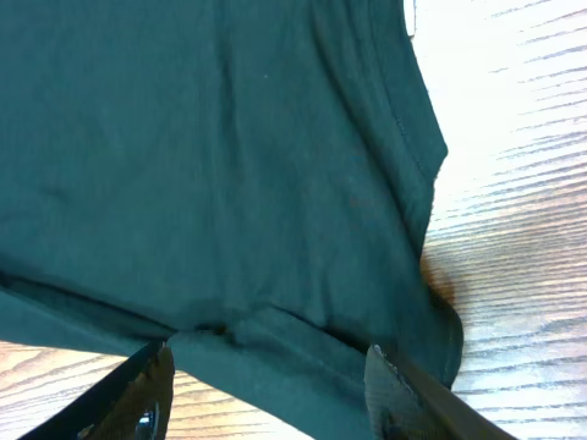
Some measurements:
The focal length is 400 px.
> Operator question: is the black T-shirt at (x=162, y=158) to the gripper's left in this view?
yep
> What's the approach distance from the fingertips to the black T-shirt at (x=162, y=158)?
211 millimeters
